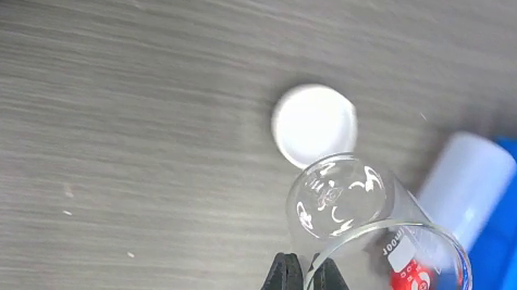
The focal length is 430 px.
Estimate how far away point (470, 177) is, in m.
0.346
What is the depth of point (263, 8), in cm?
32.6
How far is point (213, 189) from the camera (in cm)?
34.6
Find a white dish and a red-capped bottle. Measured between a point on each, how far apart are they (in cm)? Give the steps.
White dish: at (314, 124), depth ≈ 33.9 cm
Red-capped bottle: at (463, 180), depth ≈ 34.7 cm
Difference in the image plane ≈ 12.9 cm
Depth difference = 34.7 - 33.9 = 0.8 cm
Total distance = √(difference in the image plane² + depth difference²) = √(12.9² + 0.8²) = 12.9 cm
